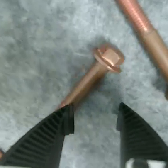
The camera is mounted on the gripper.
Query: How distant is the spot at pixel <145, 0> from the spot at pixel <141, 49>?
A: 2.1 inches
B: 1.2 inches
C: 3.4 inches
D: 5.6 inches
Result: B
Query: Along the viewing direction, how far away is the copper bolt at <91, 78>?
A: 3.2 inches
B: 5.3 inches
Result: B
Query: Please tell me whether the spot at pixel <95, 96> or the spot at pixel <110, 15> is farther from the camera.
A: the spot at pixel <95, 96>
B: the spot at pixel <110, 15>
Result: A
